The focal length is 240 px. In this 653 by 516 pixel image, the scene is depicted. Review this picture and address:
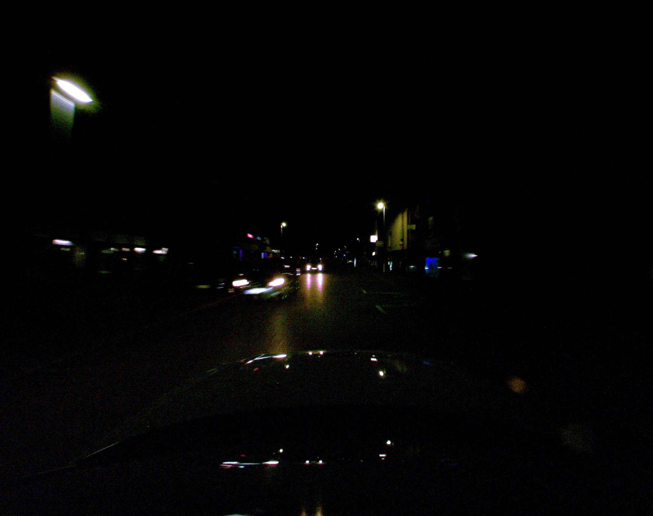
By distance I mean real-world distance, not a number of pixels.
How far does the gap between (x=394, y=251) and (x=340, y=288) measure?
12824 mm

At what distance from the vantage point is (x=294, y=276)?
10826 mm

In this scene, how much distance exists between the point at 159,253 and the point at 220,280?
14787 millimetres

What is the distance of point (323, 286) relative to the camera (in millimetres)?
13857

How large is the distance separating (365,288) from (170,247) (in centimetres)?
1522

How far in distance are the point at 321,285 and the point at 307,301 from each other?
19.1ft

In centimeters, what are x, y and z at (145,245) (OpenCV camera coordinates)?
(-1236, -70, 1625)

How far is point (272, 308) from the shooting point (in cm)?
787

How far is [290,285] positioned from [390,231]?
17.8 metres

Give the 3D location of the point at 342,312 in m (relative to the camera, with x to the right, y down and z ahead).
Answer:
(0.34, 1.59, 7.05)

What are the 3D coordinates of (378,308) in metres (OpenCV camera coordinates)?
(1.47, 1.58, 7.54)

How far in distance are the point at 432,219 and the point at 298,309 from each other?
38.4ft

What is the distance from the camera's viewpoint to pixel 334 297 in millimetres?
9867

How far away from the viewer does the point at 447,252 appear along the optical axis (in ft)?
44.1

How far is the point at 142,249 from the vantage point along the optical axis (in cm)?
1627

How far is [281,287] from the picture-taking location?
30.2 feet

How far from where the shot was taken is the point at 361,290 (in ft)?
38.9

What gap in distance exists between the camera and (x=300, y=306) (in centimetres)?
808
